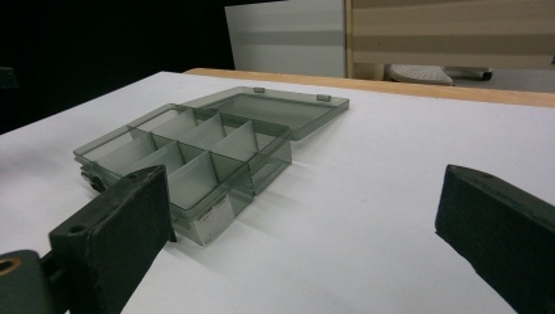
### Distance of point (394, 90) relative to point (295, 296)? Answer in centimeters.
About 35.6 cm.

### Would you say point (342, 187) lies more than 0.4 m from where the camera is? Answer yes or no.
No.

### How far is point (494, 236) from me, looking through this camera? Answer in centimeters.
About 7.2 cm.

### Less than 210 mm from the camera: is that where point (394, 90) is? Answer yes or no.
No.

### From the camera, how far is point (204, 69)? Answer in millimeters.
About 724 mm.

